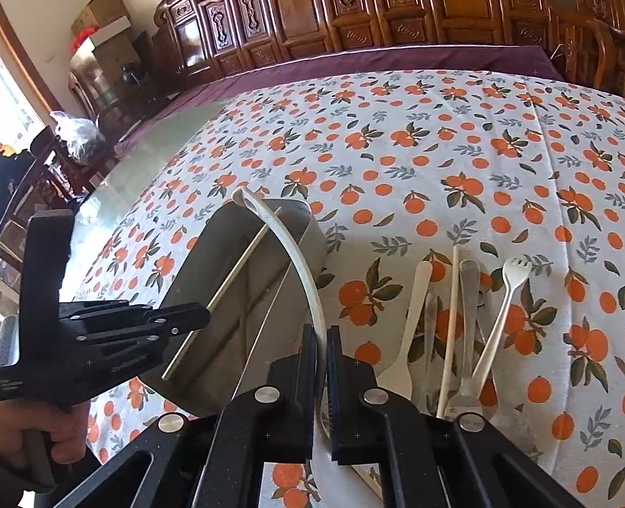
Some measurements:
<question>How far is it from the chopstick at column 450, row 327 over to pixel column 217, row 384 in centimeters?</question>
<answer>21.1cm</answer>
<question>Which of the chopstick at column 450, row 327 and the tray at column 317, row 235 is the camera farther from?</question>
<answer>the tray</answer>
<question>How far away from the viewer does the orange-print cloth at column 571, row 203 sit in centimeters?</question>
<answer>24.1cm</answer>
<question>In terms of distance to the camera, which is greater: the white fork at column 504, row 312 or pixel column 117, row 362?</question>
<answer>the white fork at column 504, row 312</answer>
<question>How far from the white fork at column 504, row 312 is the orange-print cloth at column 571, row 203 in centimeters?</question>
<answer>17.2cm</answer>
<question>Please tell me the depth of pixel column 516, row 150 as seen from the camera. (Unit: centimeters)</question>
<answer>31.1cm</answer>
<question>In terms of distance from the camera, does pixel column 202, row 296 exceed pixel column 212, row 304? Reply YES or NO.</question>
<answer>YES</answer>
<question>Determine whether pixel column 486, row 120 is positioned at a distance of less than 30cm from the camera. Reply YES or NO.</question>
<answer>NO</answer>
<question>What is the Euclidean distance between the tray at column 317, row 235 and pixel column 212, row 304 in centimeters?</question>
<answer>11.7cm</answer>
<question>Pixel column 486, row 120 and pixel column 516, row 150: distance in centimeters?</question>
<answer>8.1cm</answer>
